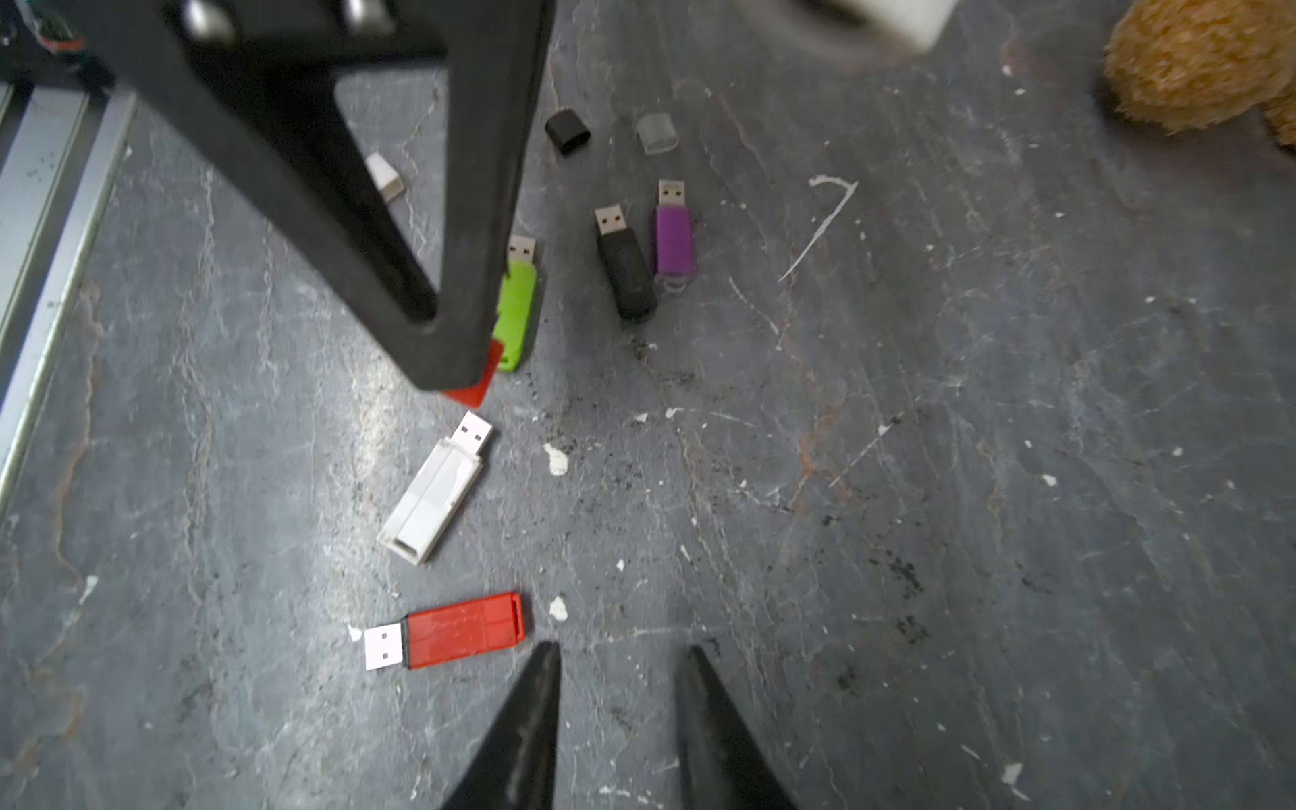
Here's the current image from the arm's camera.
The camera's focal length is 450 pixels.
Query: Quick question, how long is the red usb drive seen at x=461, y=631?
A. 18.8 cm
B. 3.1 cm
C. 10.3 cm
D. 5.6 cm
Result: D
